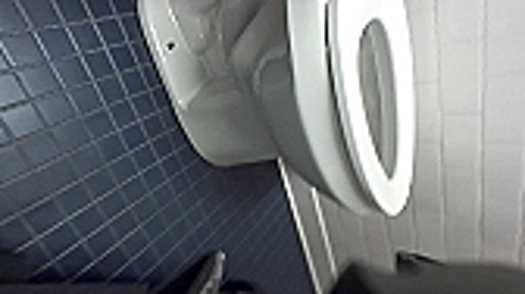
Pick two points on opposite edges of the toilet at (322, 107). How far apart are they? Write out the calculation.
Actual span: about 53.6 cm
Endpoints: (173, 107), (414, 107)
Span in pixels = 414 - 173 = 241 px
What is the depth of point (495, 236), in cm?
72.2
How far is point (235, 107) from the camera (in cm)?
61.3
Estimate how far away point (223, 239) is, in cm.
81.1
